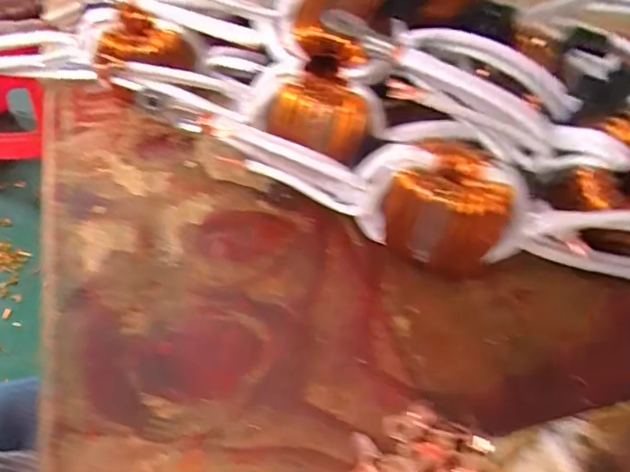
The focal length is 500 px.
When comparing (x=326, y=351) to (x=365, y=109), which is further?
(x=365, y=109)

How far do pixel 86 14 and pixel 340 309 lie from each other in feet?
1.109

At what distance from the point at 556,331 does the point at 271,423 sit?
0.181m

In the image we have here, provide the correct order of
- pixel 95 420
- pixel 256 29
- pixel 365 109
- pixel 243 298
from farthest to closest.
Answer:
pixel 256 29, pixel 365 109, pixel 243 298, pixel 95 420

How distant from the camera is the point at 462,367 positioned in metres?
0.284

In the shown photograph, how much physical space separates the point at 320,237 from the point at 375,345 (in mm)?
86

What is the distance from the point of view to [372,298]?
0.311m

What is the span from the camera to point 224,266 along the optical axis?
1.033 ft

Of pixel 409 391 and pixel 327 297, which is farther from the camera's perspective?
pixel 327 297

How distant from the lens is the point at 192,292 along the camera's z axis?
0.972ft

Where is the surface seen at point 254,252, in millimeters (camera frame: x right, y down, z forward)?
(-40, 11, 327)

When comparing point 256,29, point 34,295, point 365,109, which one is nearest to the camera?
point 365,109

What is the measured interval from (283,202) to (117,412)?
0.184 meters

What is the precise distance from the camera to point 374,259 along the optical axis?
33.1 centimetres

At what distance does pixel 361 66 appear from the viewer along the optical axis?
35.8 centimetres

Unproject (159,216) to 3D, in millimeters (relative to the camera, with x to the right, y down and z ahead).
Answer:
(-108, -13, 341)

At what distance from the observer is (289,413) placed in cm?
25.2

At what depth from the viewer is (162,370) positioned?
0.262 m

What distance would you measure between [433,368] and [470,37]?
0.211 m

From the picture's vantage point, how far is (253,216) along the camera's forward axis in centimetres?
34.9

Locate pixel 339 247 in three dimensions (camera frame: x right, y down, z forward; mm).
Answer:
(16, 8, 337)

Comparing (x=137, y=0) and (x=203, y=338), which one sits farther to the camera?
(x=137, y=0)
